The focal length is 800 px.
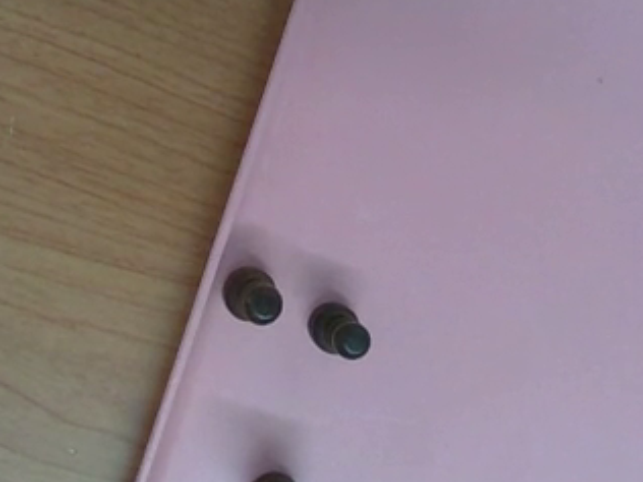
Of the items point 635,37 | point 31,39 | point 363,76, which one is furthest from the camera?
point 635,37

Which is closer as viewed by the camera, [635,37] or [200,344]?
[200,344]

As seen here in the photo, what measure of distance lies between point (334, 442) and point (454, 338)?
5.1 centimetres

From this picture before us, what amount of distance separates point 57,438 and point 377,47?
0.154 m

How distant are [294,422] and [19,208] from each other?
10.5 cm

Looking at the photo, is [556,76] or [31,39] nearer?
[31,39]

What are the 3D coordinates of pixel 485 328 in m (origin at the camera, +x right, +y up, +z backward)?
(0.054, -0.029, -0.265)

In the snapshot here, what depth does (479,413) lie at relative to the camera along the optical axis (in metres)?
0.266

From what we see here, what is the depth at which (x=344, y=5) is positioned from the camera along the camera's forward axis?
247 mm

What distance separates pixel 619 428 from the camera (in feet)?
0.913

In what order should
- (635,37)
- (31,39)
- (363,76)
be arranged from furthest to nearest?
(635,37), (363,76), (31,39)

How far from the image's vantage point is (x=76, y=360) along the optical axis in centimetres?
23.6

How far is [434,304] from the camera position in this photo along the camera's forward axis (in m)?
0.260

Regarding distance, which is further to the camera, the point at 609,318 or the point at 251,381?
the point at 609,318

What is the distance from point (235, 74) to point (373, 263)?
0.073m

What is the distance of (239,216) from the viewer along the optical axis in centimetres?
24.3

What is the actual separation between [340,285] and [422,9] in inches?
3.62

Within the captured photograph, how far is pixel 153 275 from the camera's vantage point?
240 mm

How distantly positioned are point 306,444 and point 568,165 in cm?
12.6

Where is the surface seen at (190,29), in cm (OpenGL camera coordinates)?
(-4.0, 6.4, -23.8)

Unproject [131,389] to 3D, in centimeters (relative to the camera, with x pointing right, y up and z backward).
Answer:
(-5.7, -4.5, -24.1)

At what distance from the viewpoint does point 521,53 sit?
26.2cm

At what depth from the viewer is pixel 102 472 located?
0.240 metres
